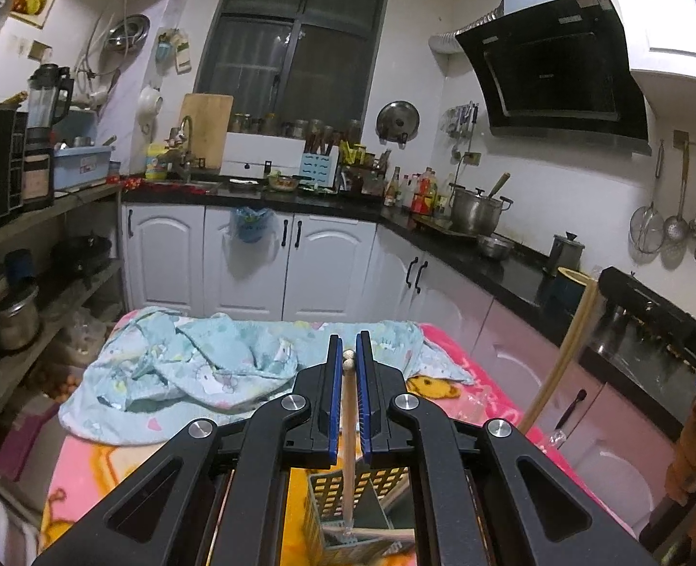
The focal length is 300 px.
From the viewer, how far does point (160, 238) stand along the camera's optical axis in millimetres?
1164

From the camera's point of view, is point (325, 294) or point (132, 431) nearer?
point (132, 431)

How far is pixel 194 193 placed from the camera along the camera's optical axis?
114.4cm

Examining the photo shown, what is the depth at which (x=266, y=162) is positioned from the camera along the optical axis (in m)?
1.668

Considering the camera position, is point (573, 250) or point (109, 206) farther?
point (109, 206)

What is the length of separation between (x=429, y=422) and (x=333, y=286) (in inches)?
57.10

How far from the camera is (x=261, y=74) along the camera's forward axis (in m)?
1.574

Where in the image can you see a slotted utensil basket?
(321,503)

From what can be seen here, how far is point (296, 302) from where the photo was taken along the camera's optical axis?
59.33 inches

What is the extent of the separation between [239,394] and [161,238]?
43.06 inches

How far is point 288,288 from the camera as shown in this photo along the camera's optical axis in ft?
4.788

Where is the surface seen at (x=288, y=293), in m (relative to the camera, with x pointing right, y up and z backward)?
(-0.299, -0.055, -1.472)

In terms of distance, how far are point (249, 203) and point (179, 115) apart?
90.3 centimetres

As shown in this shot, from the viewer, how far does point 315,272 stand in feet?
4.788

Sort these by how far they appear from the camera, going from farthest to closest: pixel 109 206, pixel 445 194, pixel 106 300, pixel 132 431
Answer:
pixel 445 194
pixel 106 300
pixel 109 206
pixel 132 431

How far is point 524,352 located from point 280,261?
1.109 meters

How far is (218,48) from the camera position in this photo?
1.402 m

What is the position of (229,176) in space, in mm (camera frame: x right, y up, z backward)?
(-727, 649, -1639)

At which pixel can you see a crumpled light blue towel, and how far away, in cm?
(190, 373), 41.1 cm
